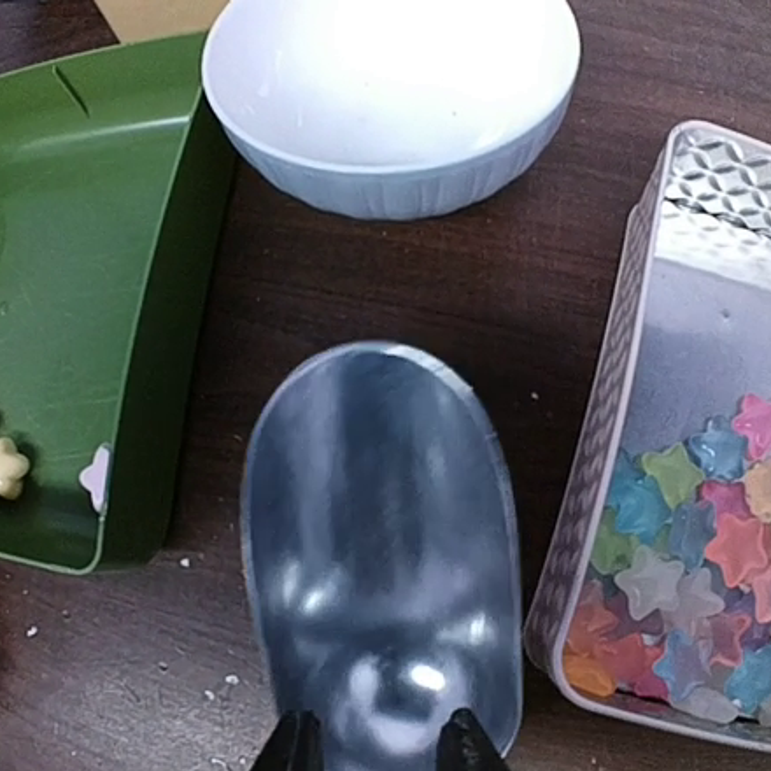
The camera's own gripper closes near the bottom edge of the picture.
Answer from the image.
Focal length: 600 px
Is the green tray at <56, 188> left or right of the robot hand?
To center on the green tray at <56, 188>, the arm must translate left.
The metal scoop at <381, 544> closer than 10 cm to the fingertips?
Yes.
In the wrist camera's image, what's the vertical gap between the green tray at <56, 188> and the gripper's pointing direction?
Measured in the wrist cam image, the green tray at <56, 188>'s vertical distance from the end effector's aim line is 8.9 cm up.
What is the current distance between the fingertips and the white bowl at <377, 109>?
The white bowl at <377, 109> is located 20.5 cm from the end effector's fingertips.
Question for the scene: gripper goes 40 cm ahead in its facing direction — is the green tray at <56, 188> still beyond it?
No.
